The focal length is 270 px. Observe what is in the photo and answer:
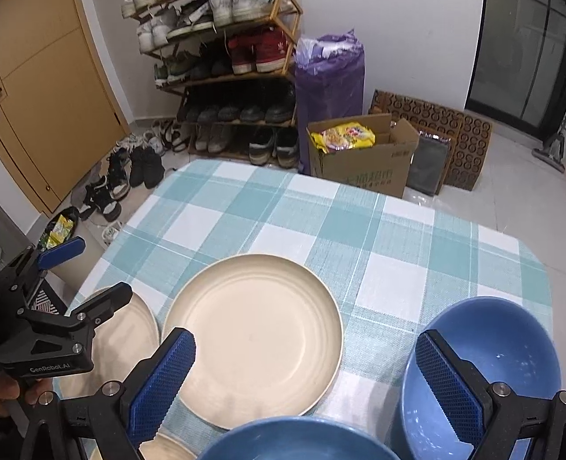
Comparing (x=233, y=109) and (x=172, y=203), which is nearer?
(x=172, y=203)

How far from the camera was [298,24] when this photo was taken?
0.812m

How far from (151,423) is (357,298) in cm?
26.1

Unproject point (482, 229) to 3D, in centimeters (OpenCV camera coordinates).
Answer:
(29.2, -0.9, 32.1)

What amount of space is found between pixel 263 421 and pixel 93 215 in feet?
4.875

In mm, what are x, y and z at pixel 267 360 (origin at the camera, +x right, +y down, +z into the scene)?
(-18, 135, 259)

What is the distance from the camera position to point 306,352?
253 mm

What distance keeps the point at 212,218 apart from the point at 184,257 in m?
0.076

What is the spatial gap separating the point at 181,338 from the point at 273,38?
0.951 metres

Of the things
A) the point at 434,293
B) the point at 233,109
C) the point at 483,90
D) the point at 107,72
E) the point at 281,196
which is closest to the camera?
the point at 434,293

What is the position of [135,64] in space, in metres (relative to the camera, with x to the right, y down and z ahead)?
(-0.996, -1.126, 1.357)

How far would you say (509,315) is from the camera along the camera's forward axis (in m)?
0.169

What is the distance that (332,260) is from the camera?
327 millimetres

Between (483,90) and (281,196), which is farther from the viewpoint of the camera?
(483,90)

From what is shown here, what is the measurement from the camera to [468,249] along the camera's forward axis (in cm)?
30.5

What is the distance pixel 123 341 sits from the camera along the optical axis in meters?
0.289

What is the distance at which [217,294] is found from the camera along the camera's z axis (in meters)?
0.311

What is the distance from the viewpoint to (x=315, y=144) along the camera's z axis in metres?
0.765

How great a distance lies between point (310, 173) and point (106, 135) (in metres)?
1.649

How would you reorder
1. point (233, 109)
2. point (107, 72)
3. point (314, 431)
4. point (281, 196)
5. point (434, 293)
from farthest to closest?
point (107, 72)
point (233, 109)
point (281, 196)
point (434, 293)
point (314, 431)

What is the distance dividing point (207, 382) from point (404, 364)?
212mm

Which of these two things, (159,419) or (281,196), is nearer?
(159,419)

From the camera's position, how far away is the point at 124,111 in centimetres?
169.0
